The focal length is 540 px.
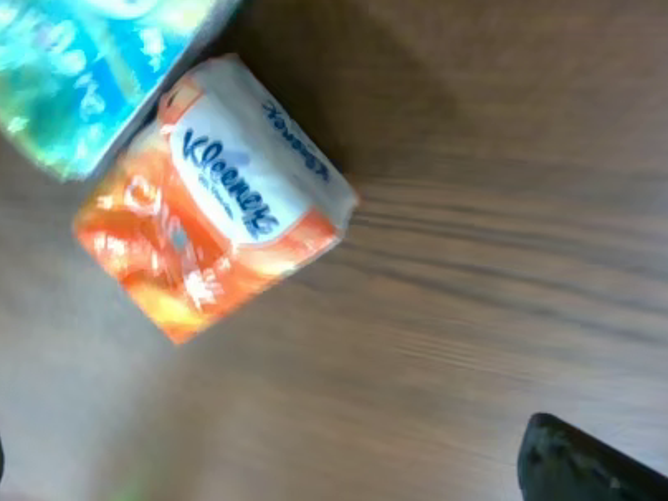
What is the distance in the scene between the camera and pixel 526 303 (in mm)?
164

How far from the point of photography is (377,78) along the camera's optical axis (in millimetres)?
137

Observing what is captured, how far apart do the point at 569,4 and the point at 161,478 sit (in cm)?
28.1

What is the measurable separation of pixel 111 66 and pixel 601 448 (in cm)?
12.4

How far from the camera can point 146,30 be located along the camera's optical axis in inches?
4.55

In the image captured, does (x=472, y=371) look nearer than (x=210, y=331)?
Yes

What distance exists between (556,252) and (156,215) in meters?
0.108

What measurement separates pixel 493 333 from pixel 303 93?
0.093 meters

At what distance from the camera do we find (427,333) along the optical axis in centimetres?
17.9

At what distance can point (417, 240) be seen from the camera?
16.0cm

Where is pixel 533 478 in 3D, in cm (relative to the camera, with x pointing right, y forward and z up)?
(3.3, 9.7, -3.9)

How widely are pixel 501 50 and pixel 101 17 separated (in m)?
0.092

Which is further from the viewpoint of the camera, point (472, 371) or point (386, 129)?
point (472, 371)

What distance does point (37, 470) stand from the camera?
0.326m

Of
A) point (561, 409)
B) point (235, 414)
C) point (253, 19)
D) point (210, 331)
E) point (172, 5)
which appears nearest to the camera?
point (172, 5)

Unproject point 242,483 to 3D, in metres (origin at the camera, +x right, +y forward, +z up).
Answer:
(-0.046, 0.263, -0.116)

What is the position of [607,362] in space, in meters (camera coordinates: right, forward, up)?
(0.079, 0.169, -0.033)

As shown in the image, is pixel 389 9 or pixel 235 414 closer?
pixel 389 9

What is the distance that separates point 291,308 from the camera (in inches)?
7.42

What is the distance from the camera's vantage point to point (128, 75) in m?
0.123

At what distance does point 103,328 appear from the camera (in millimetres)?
222

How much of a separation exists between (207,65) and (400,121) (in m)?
0.051

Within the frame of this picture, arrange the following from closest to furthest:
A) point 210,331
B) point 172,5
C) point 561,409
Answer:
point 172,5 → point 561,409 → point 210,331
